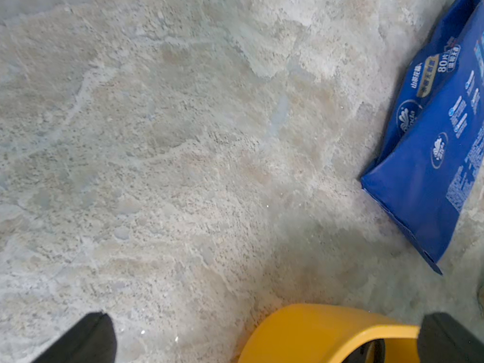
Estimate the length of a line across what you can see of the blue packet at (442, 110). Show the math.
Actual size: about 20.2 cm
Edges: (400, 228), (483, 0)
Apparent size = sqrt((483 - 400)^2 + (228 - 0)^2) = 243 px
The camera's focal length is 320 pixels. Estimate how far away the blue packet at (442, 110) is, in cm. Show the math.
Depth = focal length * actual size / apparent size = 320 * 20.2 / 243 = 26.6 cm
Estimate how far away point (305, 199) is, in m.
0.217
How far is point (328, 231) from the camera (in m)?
0.229
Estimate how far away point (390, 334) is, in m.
0.162
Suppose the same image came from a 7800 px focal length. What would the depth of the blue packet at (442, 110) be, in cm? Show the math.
Depth = focal length * actual size / apparent size = 7800 * 20.2 / 243 = 648.4 cm
